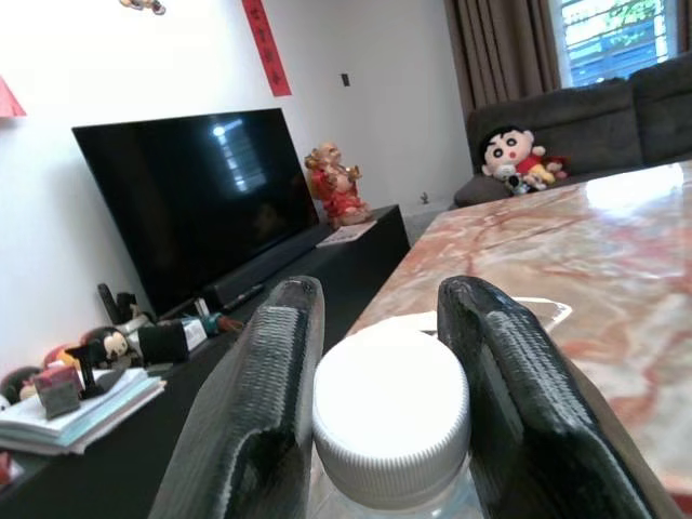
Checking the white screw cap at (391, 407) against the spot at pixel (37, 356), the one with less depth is the white screw cap at (391, 407).
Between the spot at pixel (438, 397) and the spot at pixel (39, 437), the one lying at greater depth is the spot at pixel (39, 437).
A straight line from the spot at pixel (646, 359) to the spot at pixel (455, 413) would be 37.9 centimetres long.
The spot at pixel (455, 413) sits 6.8 centimetres from the camera.
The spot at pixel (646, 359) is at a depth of 36.2 centimetres.
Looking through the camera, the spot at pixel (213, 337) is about 117.9 centimetres away.
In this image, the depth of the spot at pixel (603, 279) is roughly 51.3 centimetres.
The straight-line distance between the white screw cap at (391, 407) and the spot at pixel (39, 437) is 105.7 centimetres.
